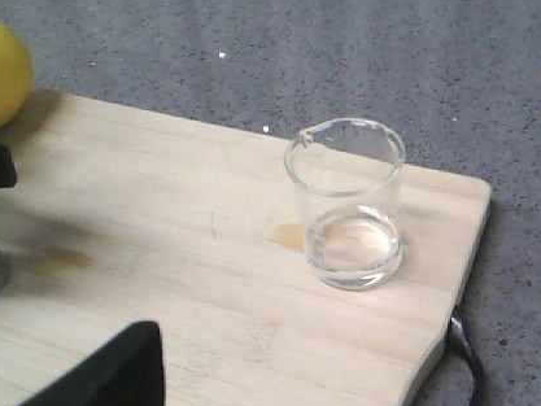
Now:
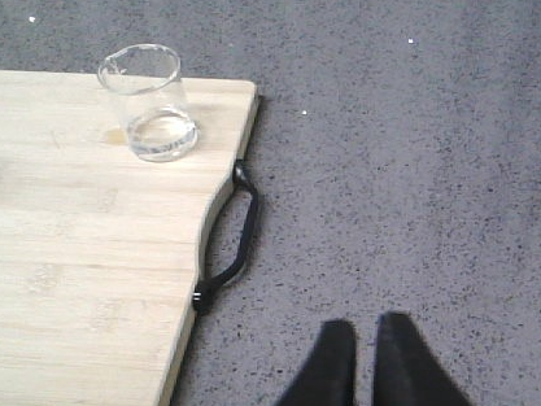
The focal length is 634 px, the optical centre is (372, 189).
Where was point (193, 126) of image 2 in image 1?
[399, 241]
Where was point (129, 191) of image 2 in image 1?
[294, 330]
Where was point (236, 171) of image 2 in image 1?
[454, 328]
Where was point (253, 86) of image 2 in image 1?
[487, 188]
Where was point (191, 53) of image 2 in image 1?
[402, 124]
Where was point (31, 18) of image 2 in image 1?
[221, 54]
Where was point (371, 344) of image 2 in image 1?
out of view
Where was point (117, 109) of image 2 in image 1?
[301, 208]
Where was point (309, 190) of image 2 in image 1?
out of view
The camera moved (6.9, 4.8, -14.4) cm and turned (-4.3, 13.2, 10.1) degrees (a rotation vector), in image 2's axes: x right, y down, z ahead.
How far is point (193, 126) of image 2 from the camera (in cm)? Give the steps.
In image 1: (399, 241)
Lens distortion: small
Without the rotation = (399, 241) rotated by (4.3, -13.2, -10.1) degrees = (257, 201)
Disparity in y = 201 − 126 = 75 px
Pixels from centre = 201 − 189 = 12 px
Depth = (focal length × move down − pixels from centre × move ahead) / disparity = (634 × 4.8 − 12 × (-14.4)) / 75 = (3043.2 − (-172.8)) / 75 = 3216 / 75 = 42.9 cm
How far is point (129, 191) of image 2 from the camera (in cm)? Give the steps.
In image 1: (294, 330)
Lens distortion: small
Without the rotation = (294, 330) rotated by (4.3, -13.2, -10.1) degrees = (165, 312)
Disparity in y = 312 − 191 = 121 px
Pixels from centre = 312 − 189 = 123 px
Depth = (focal length × move down − pixels from centre × move ahead) / disparity = (634 × 4.8 − 123 × (-14.4)) / 121 = (3043.2 − (-1771.2)) / 121 = 4814.4 / 121 = 39.8 cm
